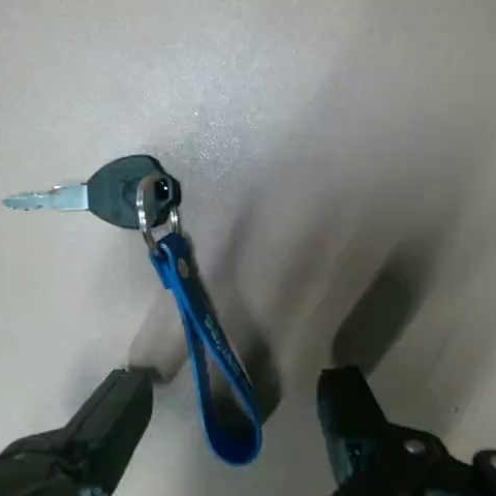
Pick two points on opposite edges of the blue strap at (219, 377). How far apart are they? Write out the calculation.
True size ≈ 9.9 cm
Edges: (173, 232), (246, 463)
Size in the image = √((246 - 173)² + (463 - 232)²) = 242 px
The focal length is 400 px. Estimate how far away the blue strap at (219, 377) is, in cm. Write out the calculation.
Distance from the camera = focal length × true size / size in the image = 400 × 9.9 / 242 = 16.4 cm
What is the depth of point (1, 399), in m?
0.17
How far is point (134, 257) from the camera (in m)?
0.16
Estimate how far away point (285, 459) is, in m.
0.18
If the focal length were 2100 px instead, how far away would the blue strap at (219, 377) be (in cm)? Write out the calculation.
Distance from the camera = focal length × true size / size in the image = 2100 × 9.9 / 242 = 85.9 cm
